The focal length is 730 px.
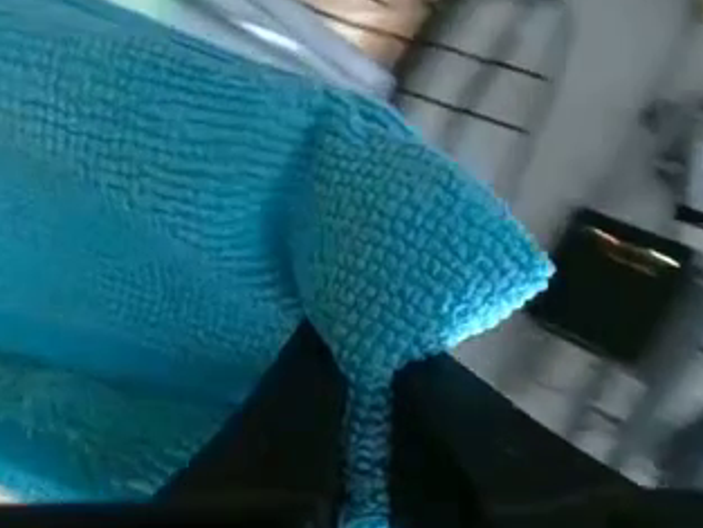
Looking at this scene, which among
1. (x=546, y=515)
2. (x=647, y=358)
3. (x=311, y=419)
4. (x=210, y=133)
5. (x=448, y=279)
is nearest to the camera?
(x=546, y=515)

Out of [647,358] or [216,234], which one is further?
[647,358]

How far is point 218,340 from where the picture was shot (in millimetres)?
127

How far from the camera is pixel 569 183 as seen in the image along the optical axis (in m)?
2.62

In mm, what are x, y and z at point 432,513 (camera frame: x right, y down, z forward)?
(7, 24, 71)

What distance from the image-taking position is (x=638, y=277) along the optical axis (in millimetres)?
2732

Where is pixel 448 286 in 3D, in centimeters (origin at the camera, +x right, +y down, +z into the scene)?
(1.2, 0.3, 9.4)

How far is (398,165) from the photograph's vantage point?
0.336 ft

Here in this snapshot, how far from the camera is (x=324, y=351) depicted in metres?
0.09

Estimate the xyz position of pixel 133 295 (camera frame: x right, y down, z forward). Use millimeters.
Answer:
(-39, 6, 127)

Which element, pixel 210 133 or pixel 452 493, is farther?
pixel 210 133

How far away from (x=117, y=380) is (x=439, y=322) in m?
0.07

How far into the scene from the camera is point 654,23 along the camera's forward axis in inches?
102.16

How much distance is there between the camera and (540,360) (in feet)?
10.18

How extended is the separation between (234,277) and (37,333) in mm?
42

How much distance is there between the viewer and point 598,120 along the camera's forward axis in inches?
101.07

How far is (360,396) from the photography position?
88mm

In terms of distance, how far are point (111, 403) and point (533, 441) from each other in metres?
0.09

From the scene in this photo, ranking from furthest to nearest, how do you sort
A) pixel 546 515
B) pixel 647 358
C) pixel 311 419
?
pixel 647 358 > pixel 311 419 > pixel 546 515

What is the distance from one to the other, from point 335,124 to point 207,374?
5.1cm

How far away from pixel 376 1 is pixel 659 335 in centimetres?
253.7

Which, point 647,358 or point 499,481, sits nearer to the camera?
point 499,481
